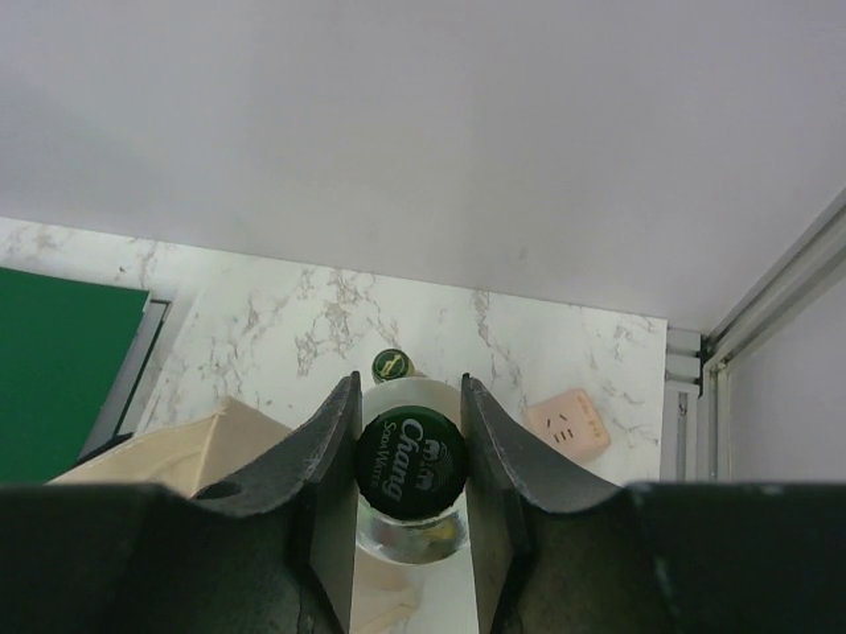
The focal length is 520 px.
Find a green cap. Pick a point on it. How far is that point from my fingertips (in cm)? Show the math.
Where the fingertips would meet: at (414, 390), depth: about 14.9 cm
Green cap: at (410, 452), depth: about 11.0 cm
Forward = object depth - fingertip depth = 11.0 - 14.9 = -3.9 cm
Right of the fingertips: about 0.0 cm
Down from the fingertips: about 0.8 cm
Straight-line distance = sqrt(forward^2 + right^2 + down^2) = sqrt((-3.9)^2 + 0.0^2 + 0.8^2) = 4.0 cm
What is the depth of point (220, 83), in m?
0.393
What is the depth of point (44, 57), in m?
0.412
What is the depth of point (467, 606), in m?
0.053
